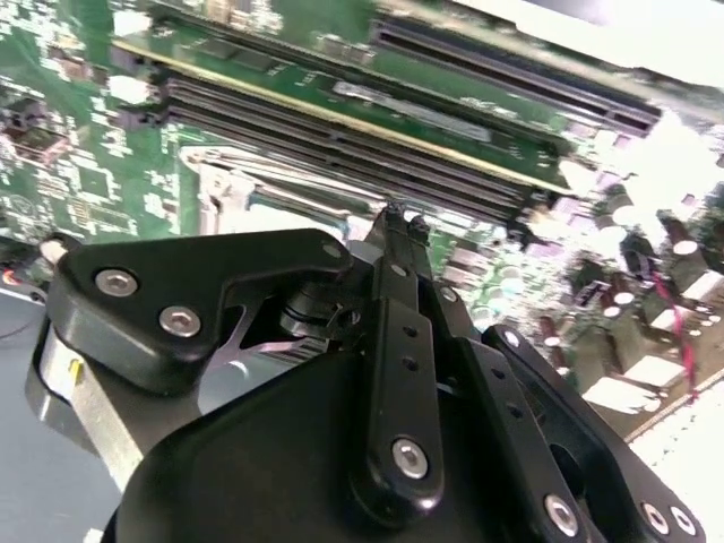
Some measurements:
the spot at (451, 410) z distance from camera (metres) ... 0.087
farther item, the spot at (613, 422) vs the spot at (290, 394) ... spot at (613, 422)
farther from viewpoint the spot at (229, 524) vs the spot at (523, 322) ... spot at (523, 322)
direct distance the spot at (592, 164)–the spot at (613, 422) (metres) ... 0.122
measured depth of the spot at (146, 403) (metres) ... 0.069
lens-to-spot at (592, 164) distance (metres) ... 0.153
3D dist the spot at (290, 394) to the spot at (451, 410) (metres) ... 0.033
